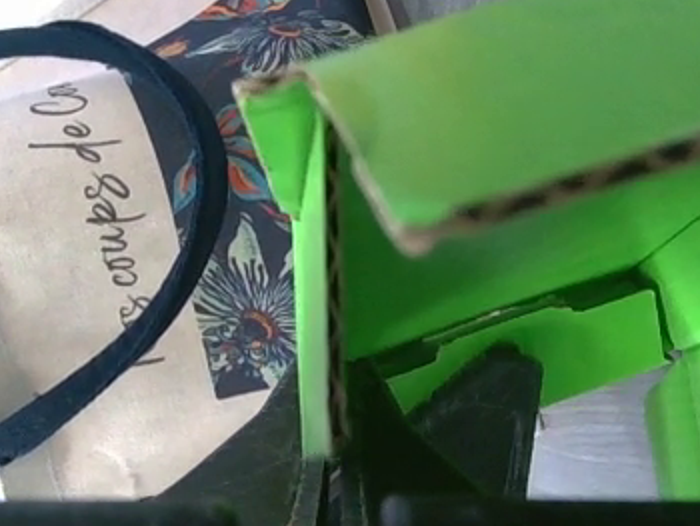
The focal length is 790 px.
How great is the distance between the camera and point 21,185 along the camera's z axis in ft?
1.021

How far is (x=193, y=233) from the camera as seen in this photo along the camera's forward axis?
302mm

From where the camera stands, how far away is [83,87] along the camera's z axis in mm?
334

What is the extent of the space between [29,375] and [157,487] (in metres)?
0.082

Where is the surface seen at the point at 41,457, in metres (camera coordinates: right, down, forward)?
(-0.136, 0.085, 0.342)

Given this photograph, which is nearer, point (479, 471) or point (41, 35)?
point (479, 471)

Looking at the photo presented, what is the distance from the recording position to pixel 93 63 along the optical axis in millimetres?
349

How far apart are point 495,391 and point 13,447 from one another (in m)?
0.213

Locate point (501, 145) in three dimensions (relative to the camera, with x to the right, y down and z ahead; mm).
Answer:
(12, -9, 61)

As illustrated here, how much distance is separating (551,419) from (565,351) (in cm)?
17.4

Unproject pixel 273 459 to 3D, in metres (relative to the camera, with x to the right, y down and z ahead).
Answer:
(-0.009, 0.023, 0.092)

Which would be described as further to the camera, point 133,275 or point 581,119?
point 133,275

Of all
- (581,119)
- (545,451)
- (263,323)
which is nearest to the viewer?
(581,119)

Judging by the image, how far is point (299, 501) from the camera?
0.079 metres

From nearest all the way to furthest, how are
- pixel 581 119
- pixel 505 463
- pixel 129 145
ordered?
pixel 581 119, pixel 505 463, pixel 129 145

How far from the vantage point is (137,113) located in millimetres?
325

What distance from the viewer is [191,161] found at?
32.4 cm

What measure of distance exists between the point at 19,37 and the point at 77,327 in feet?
0.408

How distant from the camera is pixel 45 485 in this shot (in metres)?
0.350

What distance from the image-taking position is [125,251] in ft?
1.086

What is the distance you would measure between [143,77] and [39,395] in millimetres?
138

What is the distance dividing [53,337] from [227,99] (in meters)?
0.124

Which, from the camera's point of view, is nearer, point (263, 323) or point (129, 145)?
point (129, 145)
